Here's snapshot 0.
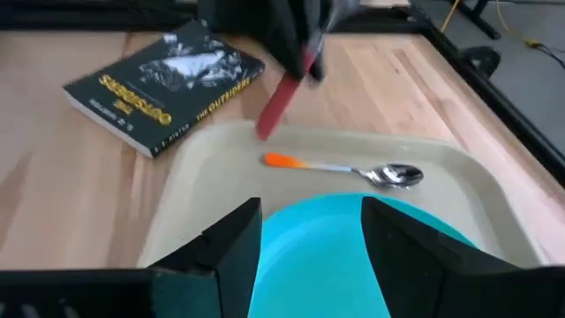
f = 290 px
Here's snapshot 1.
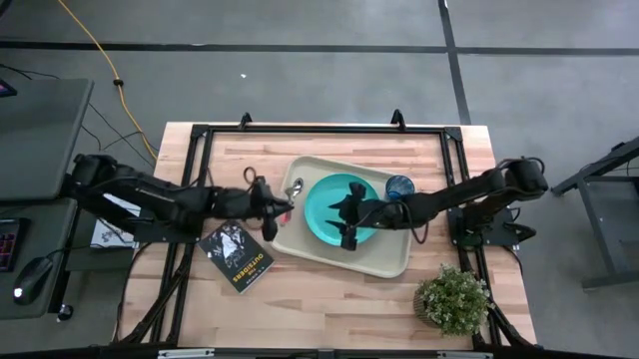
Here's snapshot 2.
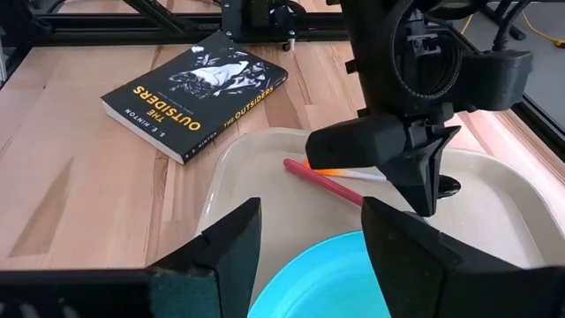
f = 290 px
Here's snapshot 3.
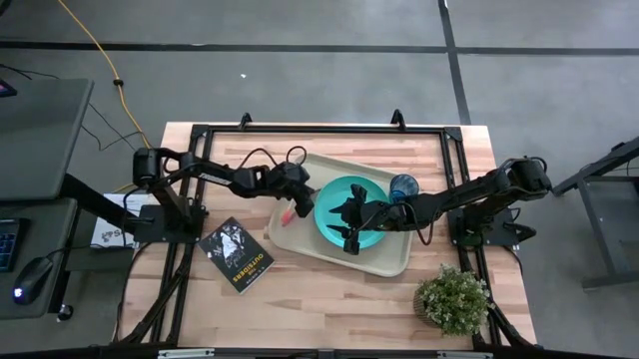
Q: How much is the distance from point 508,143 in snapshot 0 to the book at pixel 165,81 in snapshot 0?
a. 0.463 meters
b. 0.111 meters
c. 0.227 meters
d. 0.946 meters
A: a. 0.463 meters
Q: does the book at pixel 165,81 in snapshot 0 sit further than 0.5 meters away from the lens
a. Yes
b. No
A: b. No
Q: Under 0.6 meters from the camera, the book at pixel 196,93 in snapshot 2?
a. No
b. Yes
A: b. Yes
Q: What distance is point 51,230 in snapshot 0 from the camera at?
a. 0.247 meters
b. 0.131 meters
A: a. 0.247 meters
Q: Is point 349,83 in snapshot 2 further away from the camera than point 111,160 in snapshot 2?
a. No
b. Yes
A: b. Yes
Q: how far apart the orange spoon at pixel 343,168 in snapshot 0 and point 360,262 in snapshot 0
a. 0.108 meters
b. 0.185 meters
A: a. 0.108 meters
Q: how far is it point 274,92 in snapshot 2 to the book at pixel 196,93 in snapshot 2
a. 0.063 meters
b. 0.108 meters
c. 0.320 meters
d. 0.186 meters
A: b. 0.108 meters
